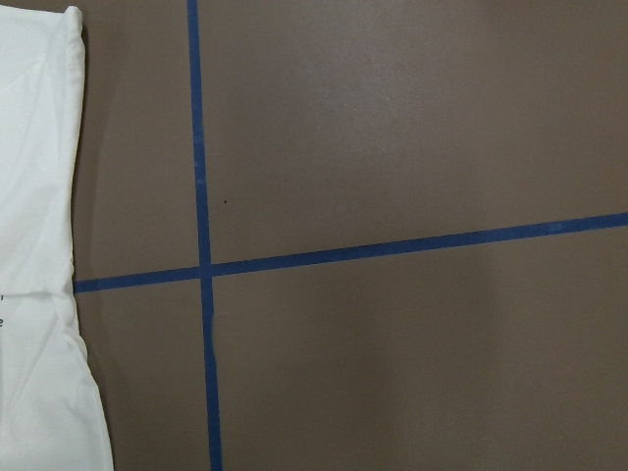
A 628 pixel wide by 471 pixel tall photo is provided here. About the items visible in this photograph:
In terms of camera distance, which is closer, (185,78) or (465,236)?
(465,236)

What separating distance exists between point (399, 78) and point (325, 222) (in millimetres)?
140

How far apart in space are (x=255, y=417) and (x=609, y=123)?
0.366 meters

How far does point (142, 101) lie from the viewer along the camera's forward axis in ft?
1.357

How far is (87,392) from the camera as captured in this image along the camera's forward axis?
1.188ft

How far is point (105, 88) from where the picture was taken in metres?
0.421

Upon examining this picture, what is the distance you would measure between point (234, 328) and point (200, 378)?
0.047 meters

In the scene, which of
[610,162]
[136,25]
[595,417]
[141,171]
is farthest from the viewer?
[136,25]

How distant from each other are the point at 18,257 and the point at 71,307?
6.9 cm

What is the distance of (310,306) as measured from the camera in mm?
363

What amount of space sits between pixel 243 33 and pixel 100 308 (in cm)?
27.4

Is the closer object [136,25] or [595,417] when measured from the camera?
[595,417]

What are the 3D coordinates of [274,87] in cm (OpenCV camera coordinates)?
(-3.6, -12.9, 40.1)

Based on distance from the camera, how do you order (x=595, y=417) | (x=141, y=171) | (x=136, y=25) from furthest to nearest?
(x=136, y=25), (x=141, y=171), (x=595, y=417)

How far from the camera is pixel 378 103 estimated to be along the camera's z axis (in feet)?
1.270

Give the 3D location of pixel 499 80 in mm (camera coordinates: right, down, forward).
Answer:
(154, -128, 379)

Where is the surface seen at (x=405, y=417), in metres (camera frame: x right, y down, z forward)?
(0.068, 0.138, 0.341)

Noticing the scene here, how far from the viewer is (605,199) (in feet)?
1.157

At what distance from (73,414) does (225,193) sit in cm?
21.5

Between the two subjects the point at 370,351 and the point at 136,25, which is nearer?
the point at 370,351

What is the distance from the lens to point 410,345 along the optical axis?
13.77 inches

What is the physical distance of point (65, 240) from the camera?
388 millimetres

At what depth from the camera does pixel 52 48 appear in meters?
0.424
